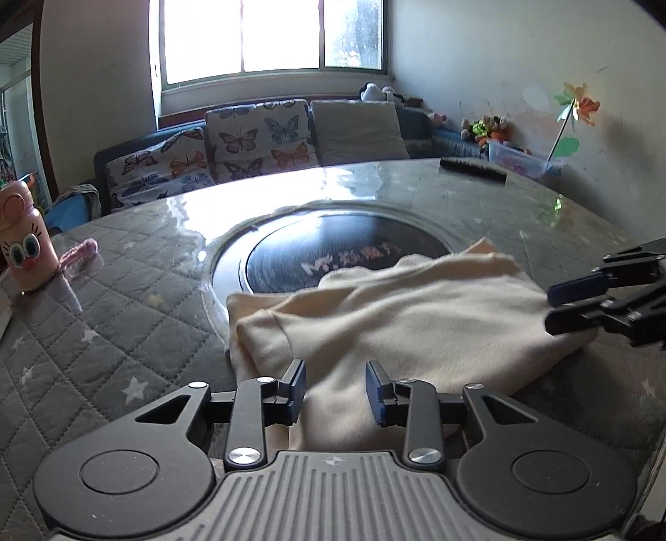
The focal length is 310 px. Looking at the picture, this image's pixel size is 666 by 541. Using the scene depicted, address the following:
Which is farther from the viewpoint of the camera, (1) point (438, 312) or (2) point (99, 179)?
(2) point (99, 179)

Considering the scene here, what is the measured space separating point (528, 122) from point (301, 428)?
82.34 inches

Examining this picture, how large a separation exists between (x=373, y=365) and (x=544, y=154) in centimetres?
197.8

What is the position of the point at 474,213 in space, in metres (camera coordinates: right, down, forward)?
(0.212, -0.122, 0.434)

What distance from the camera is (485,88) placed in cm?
161.9

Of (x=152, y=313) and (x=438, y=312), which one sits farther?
(x=152, y=313)

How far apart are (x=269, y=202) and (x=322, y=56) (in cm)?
263.9

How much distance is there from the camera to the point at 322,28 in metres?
2.023

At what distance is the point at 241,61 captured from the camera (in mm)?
1980

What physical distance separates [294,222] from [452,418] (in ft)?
1.135

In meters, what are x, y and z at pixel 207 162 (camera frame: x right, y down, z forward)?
(-0.727, -0.736, 1.526)

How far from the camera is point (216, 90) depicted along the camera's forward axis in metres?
1.933

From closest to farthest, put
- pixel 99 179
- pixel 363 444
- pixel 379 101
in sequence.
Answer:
pixel 363 444, pixel 99 179, pixel 379 101

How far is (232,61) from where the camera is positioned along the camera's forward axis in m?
1.953

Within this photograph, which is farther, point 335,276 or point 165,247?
point 165,247

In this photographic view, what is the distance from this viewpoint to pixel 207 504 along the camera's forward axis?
1.78 inches

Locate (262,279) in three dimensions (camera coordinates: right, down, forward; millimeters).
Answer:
(-72, -13, 296)

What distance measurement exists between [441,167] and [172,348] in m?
0.665

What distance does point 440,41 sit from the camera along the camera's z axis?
1.743 metres

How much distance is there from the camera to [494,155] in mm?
1510

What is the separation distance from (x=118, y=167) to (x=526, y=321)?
1886 millimetres

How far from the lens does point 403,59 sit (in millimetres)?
2210

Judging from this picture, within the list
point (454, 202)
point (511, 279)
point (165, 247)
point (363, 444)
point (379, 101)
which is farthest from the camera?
point (379, 101)
